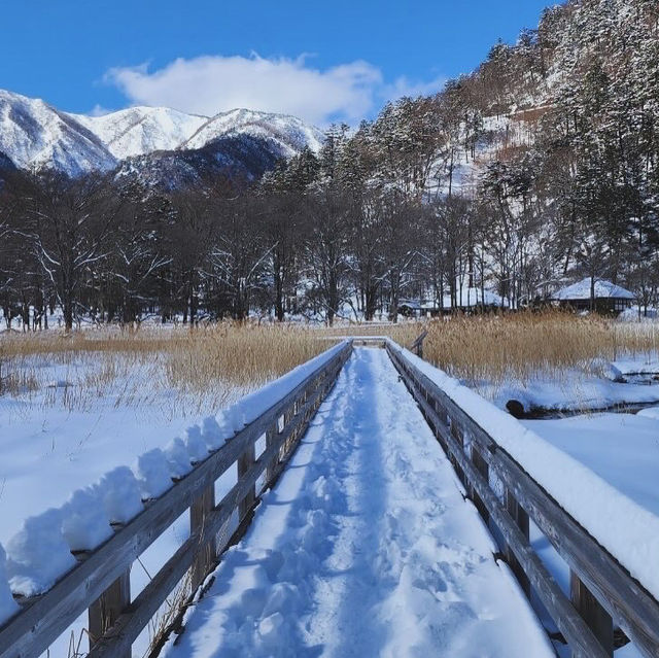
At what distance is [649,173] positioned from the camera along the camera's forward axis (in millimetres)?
45531

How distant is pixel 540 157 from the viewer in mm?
59594

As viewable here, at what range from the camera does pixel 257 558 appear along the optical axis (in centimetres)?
273

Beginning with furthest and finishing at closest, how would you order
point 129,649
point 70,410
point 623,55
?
point 623,55 > point 70,410 > point 129,649

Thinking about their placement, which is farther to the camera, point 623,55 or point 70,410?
point 623,55

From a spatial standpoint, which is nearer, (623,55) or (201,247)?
(201,247)

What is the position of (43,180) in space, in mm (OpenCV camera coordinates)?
(-14402, -7474, 23703)

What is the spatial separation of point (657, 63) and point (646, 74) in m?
1.53

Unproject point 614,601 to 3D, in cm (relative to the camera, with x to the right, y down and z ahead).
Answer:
(76, 73, 125)

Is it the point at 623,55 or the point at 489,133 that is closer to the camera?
the point at 623,55

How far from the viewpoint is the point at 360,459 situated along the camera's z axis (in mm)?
4805

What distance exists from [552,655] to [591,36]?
285ft

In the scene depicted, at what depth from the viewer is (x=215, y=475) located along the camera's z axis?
2580 mm

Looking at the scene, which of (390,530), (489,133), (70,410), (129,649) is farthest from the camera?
(489,133)

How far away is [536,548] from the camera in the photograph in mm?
2945

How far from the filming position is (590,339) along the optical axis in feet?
35.7

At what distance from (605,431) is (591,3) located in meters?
95.7

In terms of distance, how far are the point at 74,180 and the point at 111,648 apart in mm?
28143

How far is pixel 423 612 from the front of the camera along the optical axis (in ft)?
7.49

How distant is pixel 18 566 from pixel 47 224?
28696 mm

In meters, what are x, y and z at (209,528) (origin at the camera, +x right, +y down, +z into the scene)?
(-0.63, 1.05, 2.46)

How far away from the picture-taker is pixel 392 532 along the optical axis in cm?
314

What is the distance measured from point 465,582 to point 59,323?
1661 inches
